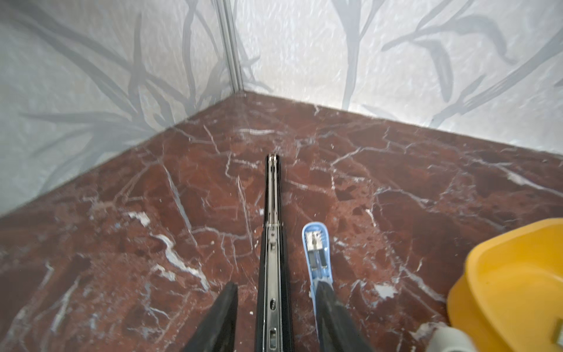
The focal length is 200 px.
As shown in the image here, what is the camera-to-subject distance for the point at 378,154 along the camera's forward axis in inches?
14.68

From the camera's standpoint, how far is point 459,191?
0.296m

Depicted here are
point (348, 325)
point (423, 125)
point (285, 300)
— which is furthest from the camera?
point (423, 125)

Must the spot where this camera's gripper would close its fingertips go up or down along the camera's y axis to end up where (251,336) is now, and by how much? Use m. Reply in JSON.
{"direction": "down", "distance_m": 0.093}

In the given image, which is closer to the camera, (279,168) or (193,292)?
(193,292)

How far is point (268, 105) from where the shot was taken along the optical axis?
0.569 metres

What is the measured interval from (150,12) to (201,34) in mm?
135

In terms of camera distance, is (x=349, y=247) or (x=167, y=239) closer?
(x=349, y=247)

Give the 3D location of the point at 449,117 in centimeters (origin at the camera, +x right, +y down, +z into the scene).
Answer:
(37.8, -12.1, 42.6)

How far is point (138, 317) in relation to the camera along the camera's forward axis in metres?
0.210

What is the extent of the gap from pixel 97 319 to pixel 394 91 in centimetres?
62.5

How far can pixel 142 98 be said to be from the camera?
1.659ft

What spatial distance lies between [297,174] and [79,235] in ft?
1.128

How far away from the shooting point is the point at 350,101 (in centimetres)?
53.2

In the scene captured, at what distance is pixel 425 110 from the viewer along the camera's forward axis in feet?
1.460

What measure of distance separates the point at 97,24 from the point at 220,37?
314 mm

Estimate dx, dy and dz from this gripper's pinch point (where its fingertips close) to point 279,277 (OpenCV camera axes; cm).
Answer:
(0.6, 4.8, 11.4)

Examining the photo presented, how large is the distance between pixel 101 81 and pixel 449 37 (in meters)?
0.708

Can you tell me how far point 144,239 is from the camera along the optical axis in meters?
0.279

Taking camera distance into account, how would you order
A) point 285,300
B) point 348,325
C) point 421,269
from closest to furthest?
point 348,325 < point 285,300 < point 421,269

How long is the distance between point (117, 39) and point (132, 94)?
0.106m

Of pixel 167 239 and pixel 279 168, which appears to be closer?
pixel 167 239

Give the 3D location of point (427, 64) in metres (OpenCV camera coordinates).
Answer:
(0.314, -0.215, 0.405)

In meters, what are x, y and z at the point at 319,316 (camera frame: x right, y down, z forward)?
(0.020, 0.057, 0.086)

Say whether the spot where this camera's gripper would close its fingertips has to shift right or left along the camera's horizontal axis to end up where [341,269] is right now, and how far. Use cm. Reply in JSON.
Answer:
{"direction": "right", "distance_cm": 7.9}

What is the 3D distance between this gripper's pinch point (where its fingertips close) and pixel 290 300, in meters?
0.126

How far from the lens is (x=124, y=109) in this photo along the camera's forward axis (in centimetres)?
48.3
